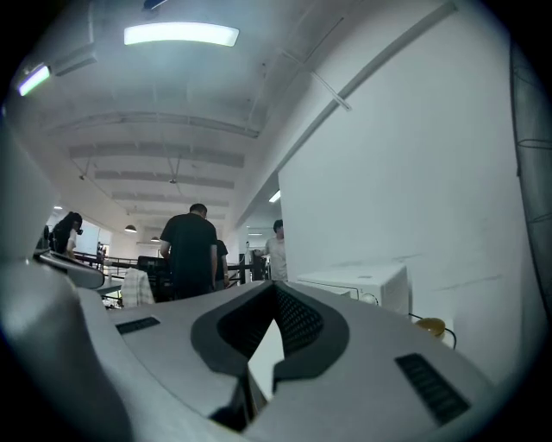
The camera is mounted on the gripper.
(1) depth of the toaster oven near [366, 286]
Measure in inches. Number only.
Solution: 11.3
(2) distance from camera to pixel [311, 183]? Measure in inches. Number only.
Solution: 39.1
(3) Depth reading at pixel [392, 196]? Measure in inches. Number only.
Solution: 18.7
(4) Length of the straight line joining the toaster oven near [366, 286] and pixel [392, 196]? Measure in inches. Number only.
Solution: 17.4
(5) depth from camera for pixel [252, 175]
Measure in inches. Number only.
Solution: 92.3
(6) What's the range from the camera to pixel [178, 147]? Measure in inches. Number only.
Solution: 91.9
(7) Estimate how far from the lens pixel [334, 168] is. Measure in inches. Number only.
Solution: 31.3
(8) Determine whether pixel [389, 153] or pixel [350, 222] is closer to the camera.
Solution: pixel [389, 153]
